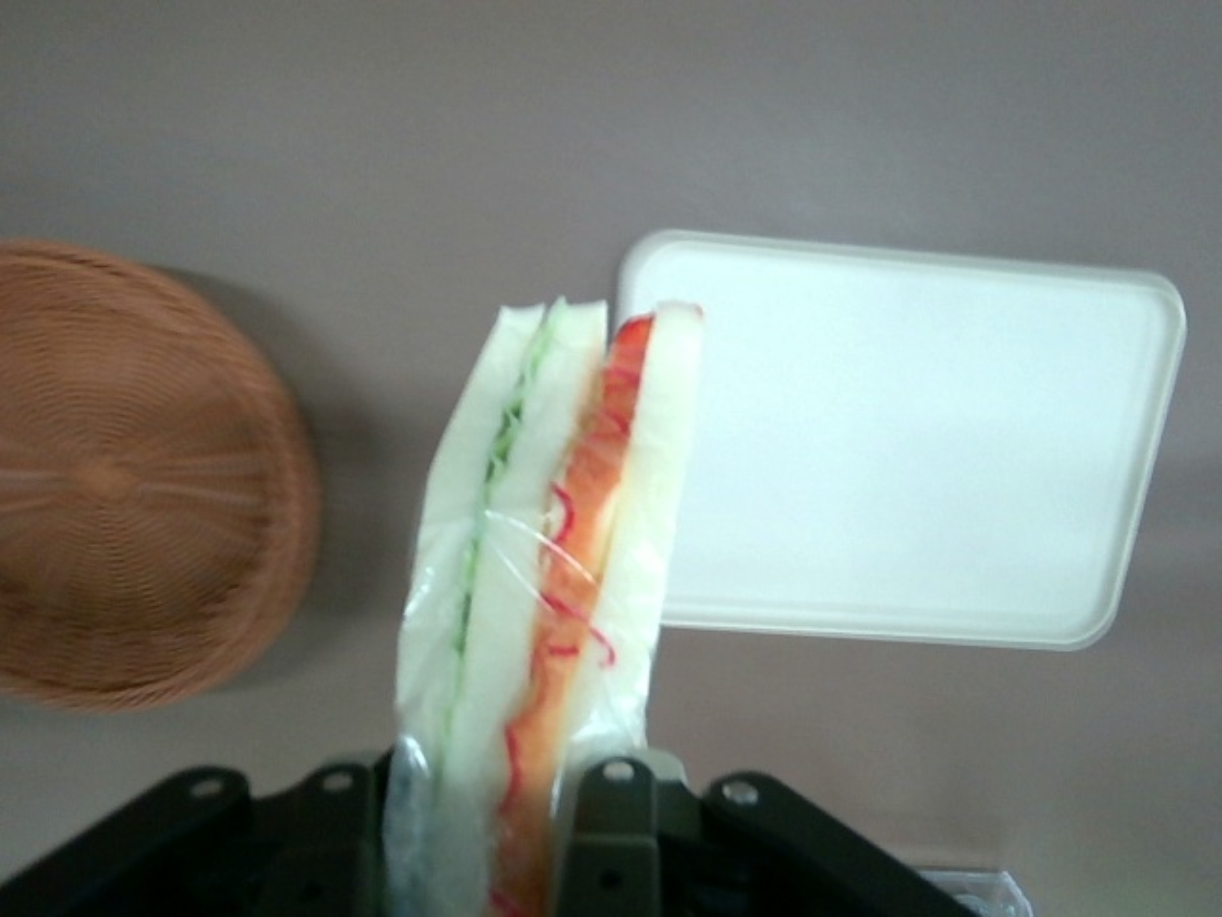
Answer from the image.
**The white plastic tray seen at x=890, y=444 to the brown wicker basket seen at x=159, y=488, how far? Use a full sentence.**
Measured in 3D, the distance from the white plastic tray seen at x=890, y=444 to the brown wicker basket seen at x=159, y=488 is 49.6 cm.

